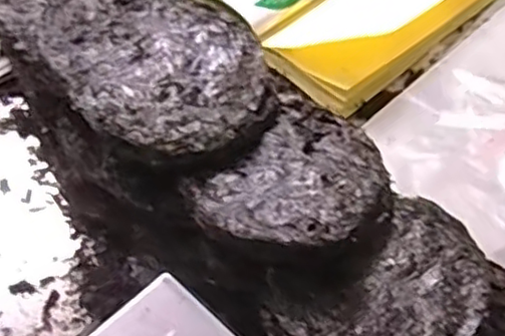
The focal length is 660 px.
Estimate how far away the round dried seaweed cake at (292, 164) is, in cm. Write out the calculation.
Edge pixels: (346, 120), (232, 245)
Real size ≈ 16.0 cm
Size in pixels = √((346 − 232)² + (245 − 120)²) = 169 px
Depth = focal length × real size / size in pixels = 660 × 16.0 / 169 = 62.5 cm
